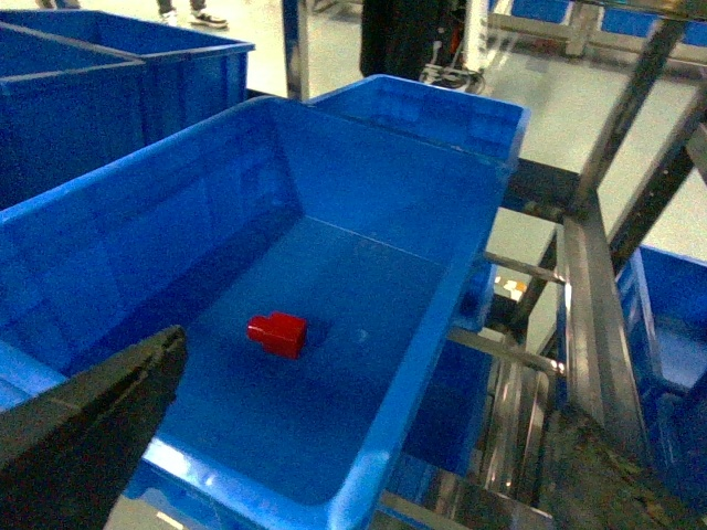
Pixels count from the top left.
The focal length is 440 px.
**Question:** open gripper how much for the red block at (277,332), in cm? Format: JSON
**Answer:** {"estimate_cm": 4.3}

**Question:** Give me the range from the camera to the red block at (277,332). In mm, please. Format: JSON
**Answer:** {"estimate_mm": 450}

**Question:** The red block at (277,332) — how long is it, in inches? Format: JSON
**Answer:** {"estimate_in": 2.4}

